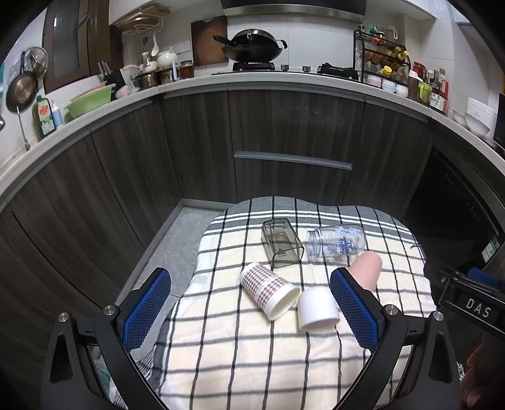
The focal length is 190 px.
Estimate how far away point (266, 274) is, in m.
0.316
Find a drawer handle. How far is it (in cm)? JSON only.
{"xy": [291, 160], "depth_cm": 88.8}
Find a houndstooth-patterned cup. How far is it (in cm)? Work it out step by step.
Pixel: (268, 290)
Opposite edges: (252, 299), (281, 276)
Size in the image = √((281 - 252)² + (299 - 276)²) = 37 px
Physical size ≈ 6.1 cm
Distance = focal length · physical size / size in the image = 190 · 6.1 / 37 = 31.3 cm
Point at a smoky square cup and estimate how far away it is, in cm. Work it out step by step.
Pixel: (282, 242)
Opposite edges: (274, 218), (289, 265)
Size in the image = √((289 - 274)² + (265 - 218)²) = 49 px
Physical size ≈ 10.5 cm
Distance = focal length · physical size / size in the image = 190 · 10.5 / 49 = 40.7 cm
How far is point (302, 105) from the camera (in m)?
0.700
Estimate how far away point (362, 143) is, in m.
0.733
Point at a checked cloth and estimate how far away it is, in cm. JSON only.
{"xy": [246, 353], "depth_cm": 26.0}
